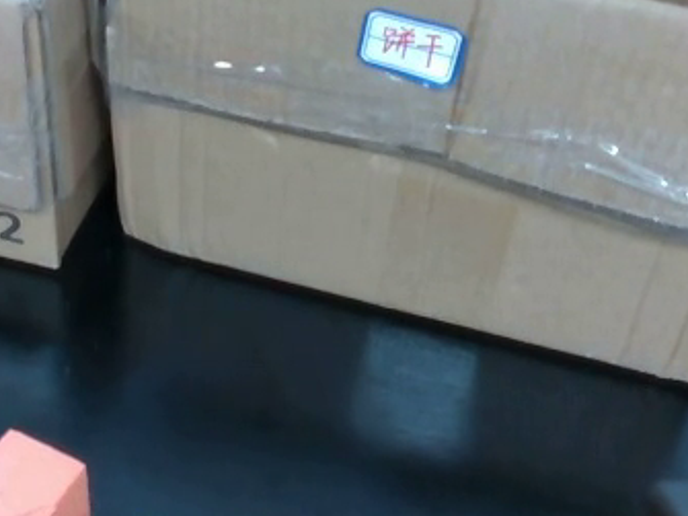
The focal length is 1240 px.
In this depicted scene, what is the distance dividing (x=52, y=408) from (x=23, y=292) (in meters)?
0.071

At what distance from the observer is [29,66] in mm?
497

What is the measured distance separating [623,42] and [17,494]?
0.274 meters

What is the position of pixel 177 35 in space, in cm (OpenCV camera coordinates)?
(-6.8, -9.1, 50.5)

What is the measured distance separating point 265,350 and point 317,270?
0.047 meters

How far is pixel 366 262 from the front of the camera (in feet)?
1.868

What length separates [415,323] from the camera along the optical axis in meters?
0.587

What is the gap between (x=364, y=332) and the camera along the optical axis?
57.9 cm

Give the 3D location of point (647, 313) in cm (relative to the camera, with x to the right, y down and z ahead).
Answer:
(12.8, 2.3, 54.7)

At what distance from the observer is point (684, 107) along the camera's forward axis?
0.463 metres

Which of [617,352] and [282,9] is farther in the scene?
[617,352]

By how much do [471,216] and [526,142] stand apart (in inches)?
2.00

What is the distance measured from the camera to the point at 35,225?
0.560 meters

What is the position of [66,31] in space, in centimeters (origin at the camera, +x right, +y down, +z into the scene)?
(-11.5, -9.4, 51.1)

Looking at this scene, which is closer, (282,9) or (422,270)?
(282,9)

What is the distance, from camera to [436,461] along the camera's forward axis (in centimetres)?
53.2

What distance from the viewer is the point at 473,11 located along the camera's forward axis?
1.514 ft

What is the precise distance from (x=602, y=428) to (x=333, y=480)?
0.123 metres

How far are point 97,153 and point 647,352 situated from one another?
0.269 metres

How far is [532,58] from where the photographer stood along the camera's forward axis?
467 mm

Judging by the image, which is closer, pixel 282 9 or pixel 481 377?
pixel 282 9
